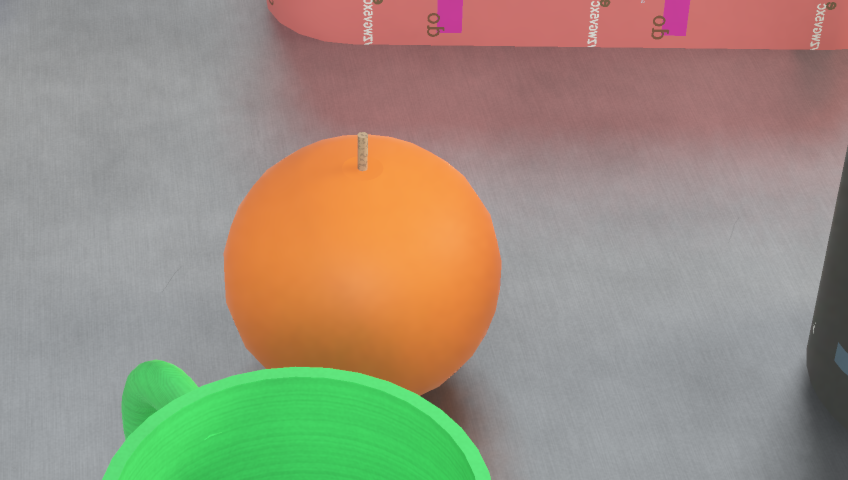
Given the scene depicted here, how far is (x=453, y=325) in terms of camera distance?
46.1 centimetres

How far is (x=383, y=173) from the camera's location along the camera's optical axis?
463 millimetres

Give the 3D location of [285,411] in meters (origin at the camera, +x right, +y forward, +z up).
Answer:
(-0.029, 0.390, -0.036)

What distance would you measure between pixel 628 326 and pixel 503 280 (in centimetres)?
3.9

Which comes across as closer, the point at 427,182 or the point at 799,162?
the point at 427,182

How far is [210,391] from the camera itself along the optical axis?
38.0 cm

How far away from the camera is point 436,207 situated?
0.460 metres

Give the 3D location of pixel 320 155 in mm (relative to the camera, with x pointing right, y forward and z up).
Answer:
(-26, 471, 21)

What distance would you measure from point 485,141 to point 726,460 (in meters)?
0.150

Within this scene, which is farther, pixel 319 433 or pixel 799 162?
pixel 799 162

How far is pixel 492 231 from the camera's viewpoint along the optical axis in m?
0.476

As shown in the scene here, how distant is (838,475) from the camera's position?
1.565 feet

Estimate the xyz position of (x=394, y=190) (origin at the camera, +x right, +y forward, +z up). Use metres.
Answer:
(-0.007, 0.459, 0.012)

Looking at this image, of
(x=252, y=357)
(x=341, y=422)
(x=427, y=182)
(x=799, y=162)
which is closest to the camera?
(x=341, y=422)

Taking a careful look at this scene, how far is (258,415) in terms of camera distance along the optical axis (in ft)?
1.276

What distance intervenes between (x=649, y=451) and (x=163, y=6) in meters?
0.258

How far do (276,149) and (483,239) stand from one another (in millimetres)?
131

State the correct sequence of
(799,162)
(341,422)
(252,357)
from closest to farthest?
(341,422) → (252,357) → (799,162)

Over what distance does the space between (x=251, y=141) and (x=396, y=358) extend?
14.8cm

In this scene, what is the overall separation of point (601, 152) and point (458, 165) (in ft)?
0.149

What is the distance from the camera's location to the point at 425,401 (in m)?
0.379

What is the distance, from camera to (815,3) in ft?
2.035
